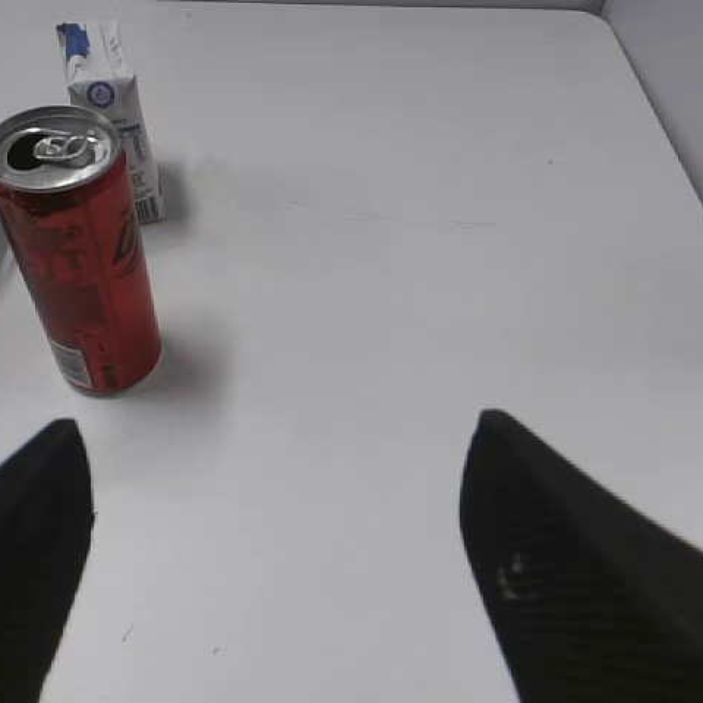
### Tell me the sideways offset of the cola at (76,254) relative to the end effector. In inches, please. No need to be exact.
Estimate: 3 inches left.

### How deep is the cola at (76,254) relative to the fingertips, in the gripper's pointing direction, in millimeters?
177 millimeters.

